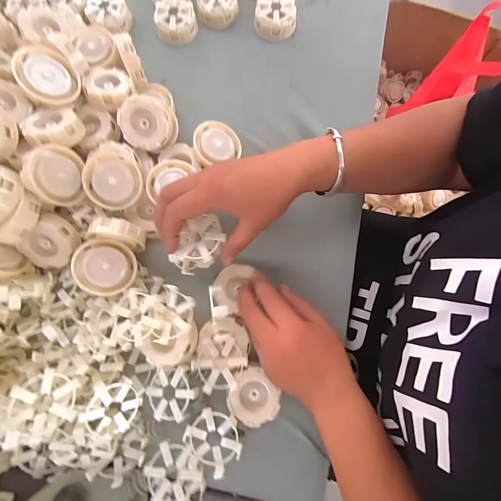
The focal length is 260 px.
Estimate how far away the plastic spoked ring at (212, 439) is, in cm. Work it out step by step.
Edges: (197, 417), (239, 457)
Actual size ~ 6.2 cm
Size in pixels = sqrt((239 - 197)**2 + (457 - 417)**2) = 58 px
Depth = focal length * actual size / size in pixels = 260 * 6.2 / 58 = 27.8 cm
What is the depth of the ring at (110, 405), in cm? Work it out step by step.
Edges: (80, 413), (138, 412)
Actual size ~ 6.2 cm
Size in pixels = sqrt((138 - 80)**2 + (413 - 412)**2) = 58 px
Depth = focal length * actual size / size in pixels = 260 * 6.2 / 58 = 27.8 cm
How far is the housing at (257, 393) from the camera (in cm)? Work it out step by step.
Edges: (235, 375), (272, 420)
Actual size ~ 6.6 cm
Size in pixels = sqrt((272 - 235)**2 + (420 - 375)**2) = 58 px
Depth = focal length * actual size / size in pixels = 260 * 6.6 / 58 = 29.6 cm
